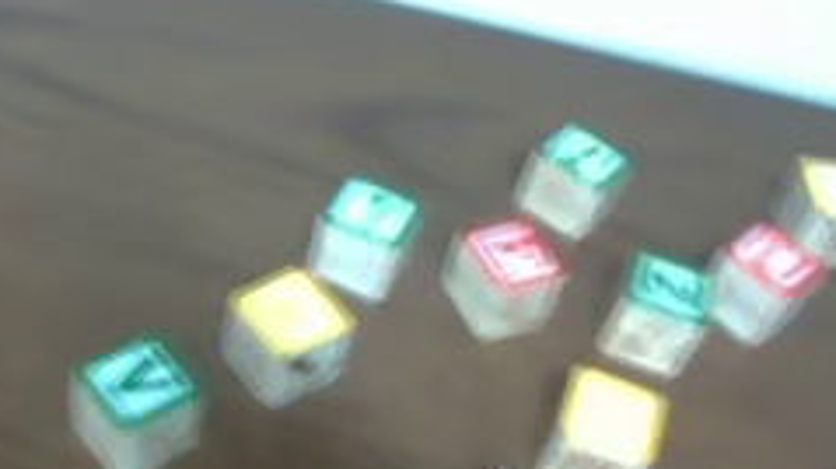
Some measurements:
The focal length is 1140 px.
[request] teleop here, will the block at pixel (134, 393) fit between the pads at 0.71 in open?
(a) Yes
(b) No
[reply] (b)
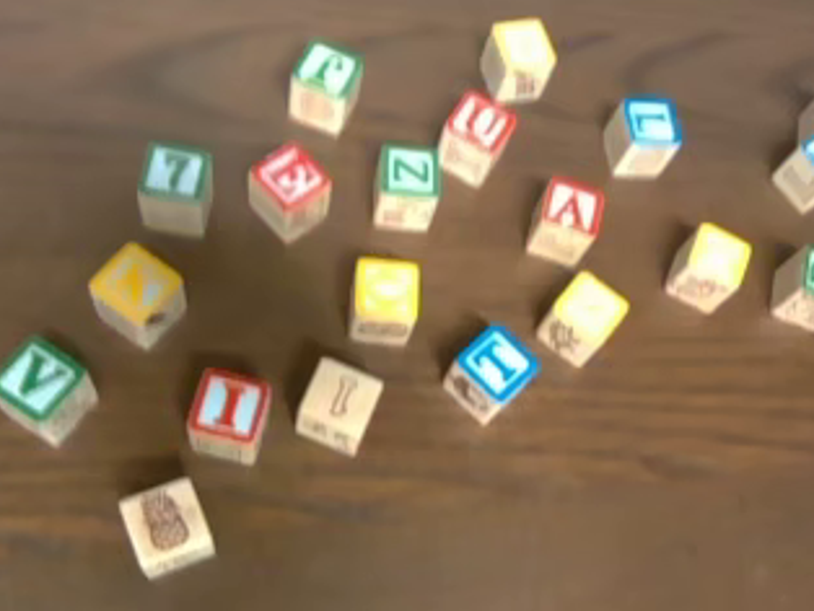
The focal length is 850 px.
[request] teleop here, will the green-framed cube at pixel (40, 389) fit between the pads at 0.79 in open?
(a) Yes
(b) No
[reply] (b)
